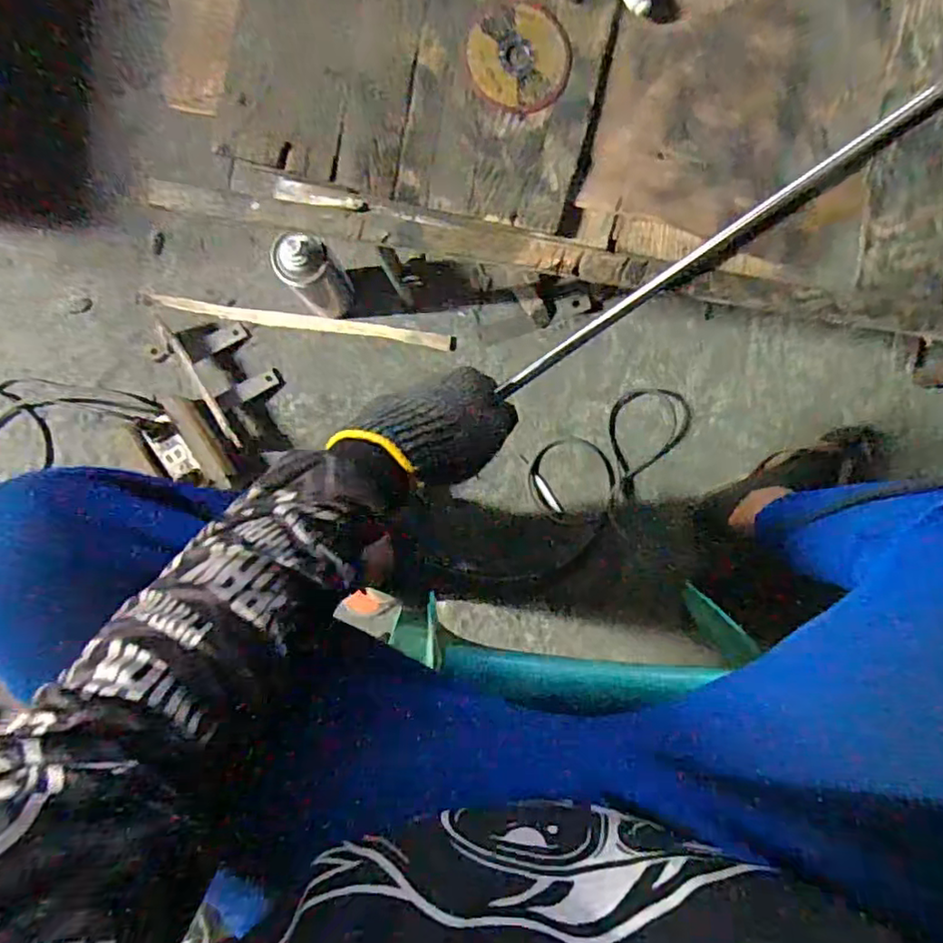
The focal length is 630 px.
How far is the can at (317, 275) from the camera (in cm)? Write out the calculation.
Opposite edges: (277, 236), (352, 312)
Physical span ~ 12.5 cm
Span in the image = sqrt((352 - 277)**2 + (312 - 236)**2) = 107 px
Depth = focal length * physical span / span in the image = 630 * 12.5 / 107 = 73.6 cm
